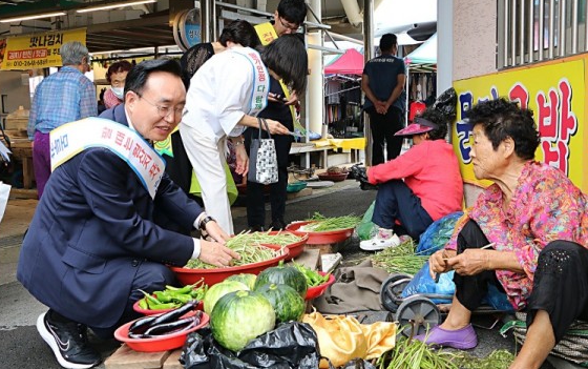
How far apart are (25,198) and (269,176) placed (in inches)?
281

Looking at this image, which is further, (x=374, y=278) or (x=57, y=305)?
(x=374, y=278)

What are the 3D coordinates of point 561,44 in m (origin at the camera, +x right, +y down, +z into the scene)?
(1.86, -0.97, 4.16)

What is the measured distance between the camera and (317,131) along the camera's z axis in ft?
46.8

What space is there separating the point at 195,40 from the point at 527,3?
6.76 metres

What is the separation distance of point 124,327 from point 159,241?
557 mm

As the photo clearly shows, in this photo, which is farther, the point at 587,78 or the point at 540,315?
the point at 587,78

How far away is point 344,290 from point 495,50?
8.17 ft

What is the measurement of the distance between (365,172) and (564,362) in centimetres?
307

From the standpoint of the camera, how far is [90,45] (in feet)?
52.1

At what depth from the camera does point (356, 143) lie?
15338 mm

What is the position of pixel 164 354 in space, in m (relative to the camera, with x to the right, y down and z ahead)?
(-0.59, 0.77, 2.68)

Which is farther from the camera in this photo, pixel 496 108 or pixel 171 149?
pixel 171 149

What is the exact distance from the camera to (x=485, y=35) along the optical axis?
17.5ft

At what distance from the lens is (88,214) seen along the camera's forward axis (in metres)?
3.30

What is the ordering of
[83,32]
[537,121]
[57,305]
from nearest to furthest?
[57,305] → [537,121] → [83,32]

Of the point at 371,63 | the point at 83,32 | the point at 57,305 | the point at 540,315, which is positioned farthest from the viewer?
the point at 83,32

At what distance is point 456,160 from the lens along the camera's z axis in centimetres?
560

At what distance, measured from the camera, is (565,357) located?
2995 millimetres

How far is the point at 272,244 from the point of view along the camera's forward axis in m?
4.11

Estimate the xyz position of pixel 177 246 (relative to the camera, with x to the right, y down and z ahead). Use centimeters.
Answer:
(-65, 35, 331)

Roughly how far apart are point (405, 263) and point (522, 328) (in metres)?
1.86

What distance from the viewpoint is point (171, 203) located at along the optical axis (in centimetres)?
390
